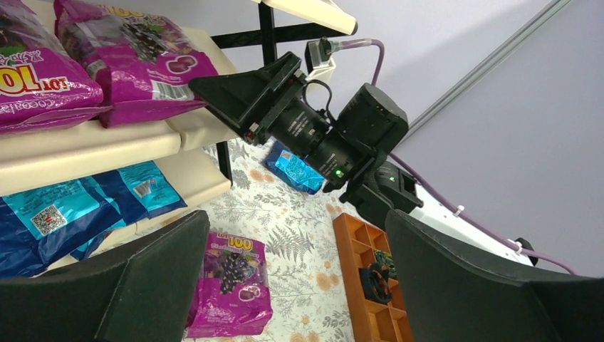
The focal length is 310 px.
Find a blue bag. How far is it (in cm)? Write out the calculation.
Pixel: (288, 167)
Endpoints: (270, 152), (317, 190)
Size in pixels = √((317 − 270)² + (190 − 152)²) = 60 px
True size ≈ 17.3 cm
Depth = focal length × true size / size in pixels = 310 × 17.3 / 60 = 89.4 cm
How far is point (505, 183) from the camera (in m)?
0.873
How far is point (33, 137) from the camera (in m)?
0.258
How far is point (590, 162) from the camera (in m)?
0.745
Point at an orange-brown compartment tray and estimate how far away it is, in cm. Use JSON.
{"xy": [380, 322], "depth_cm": 73.0}
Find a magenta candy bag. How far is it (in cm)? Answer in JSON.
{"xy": [51, 96], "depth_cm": 23.4}
